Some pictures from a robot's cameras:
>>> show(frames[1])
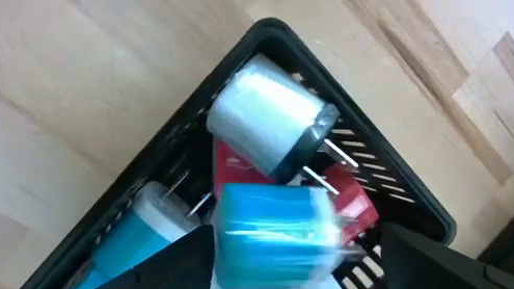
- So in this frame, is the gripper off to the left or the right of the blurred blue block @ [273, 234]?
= right
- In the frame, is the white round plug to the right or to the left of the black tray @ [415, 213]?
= left
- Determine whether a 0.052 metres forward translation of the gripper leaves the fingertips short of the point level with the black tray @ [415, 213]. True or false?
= false
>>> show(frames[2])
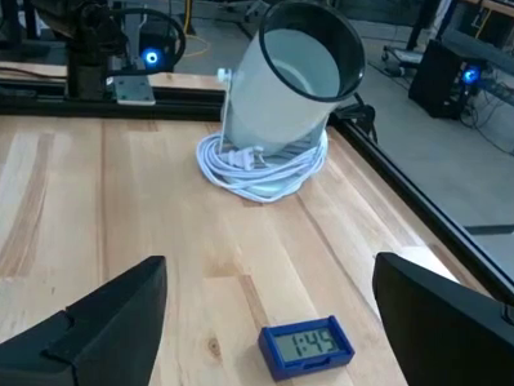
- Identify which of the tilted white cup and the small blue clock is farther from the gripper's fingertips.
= tilted white cup
